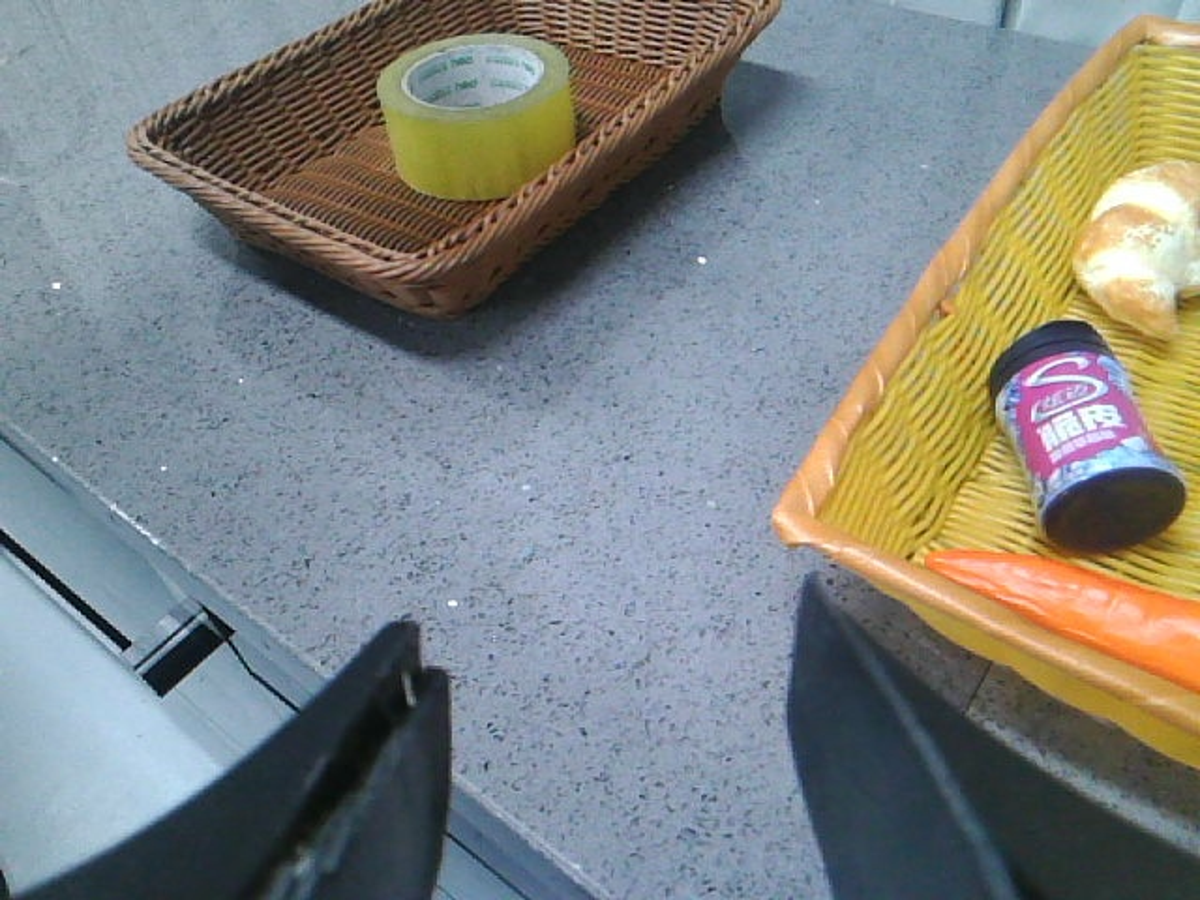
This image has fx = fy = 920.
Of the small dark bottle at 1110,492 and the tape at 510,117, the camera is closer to the small dark bottle.
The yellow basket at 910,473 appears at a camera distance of 13.7 in.
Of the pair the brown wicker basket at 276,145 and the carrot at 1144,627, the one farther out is the brown wicker basket.
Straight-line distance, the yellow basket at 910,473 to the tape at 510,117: 11.5 in.
